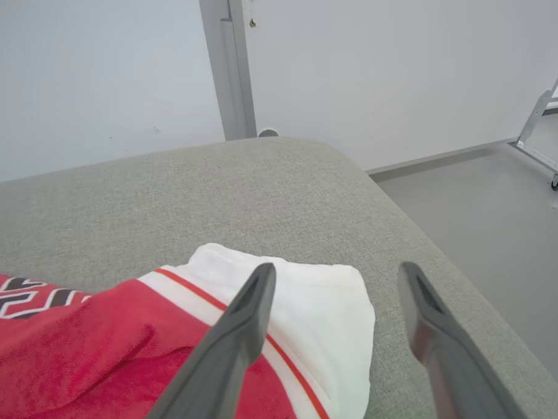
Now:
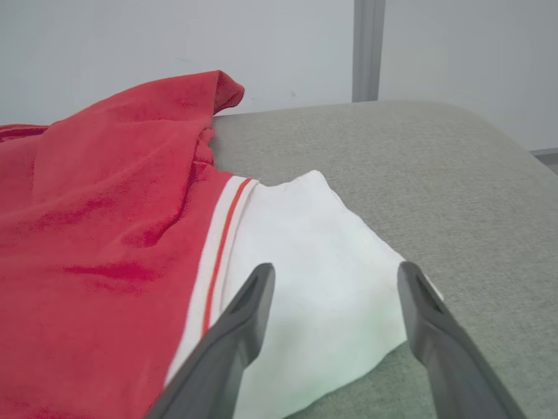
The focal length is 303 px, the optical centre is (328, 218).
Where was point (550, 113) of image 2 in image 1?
[420, 126]
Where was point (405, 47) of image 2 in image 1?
[274, 77]
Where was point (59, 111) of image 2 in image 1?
out of view
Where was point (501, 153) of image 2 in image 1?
[341, 195]
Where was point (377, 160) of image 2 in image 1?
[218, 217]
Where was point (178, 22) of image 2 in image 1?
[3, 66]
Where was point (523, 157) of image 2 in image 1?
[360, 197]
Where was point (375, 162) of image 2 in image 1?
[216, 221]
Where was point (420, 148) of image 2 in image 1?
[265, 197]
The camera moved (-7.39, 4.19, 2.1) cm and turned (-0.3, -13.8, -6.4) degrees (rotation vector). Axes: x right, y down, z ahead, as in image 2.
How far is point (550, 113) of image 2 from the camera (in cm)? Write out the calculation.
Match in image 1: (420, 126)
Lens distortion: too large to triangulate
Depth ≈ 73.8 cm
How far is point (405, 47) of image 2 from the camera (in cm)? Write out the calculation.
Match in image 1: (274, 77)
Lens distortion: small
Corrected for the turn = (274, 77) rotated by (0.3, 13.8, 6.4) degrees = (363, 75)
Parallax in x = 363 − 405 = -42 px
Pixels from centre = 363 − 328 = 35 px
Depth = (focal length × move right − pixels from centre × move ahead) / parallax = (303 × (-7.39) − 35 × 2.1) / (-42) = (-2239.17 − 73.5) / (-42) = -2312.67 / (-42) = 55.1 cm
